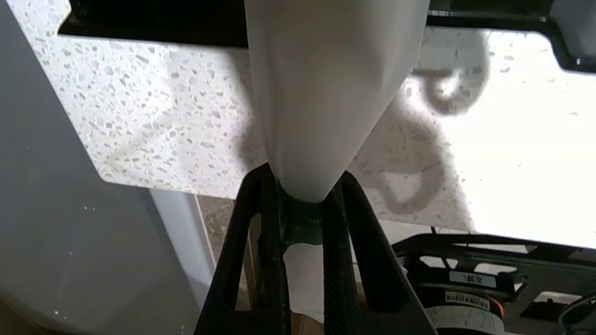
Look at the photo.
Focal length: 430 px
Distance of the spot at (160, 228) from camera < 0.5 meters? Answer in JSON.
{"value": false}
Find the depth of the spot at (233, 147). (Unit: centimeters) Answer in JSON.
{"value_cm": 22.0}
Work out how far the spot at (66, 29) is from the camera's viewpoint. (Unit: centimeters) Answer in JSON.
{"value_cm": 11.4}
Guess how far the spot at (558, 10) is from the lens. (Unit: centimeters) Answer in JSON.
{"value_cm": 11.4}
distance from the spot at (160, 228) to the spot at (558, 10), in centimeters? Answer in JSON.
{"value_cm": 81.8}
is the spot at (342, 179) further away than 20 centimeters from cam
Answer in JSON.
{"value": false}
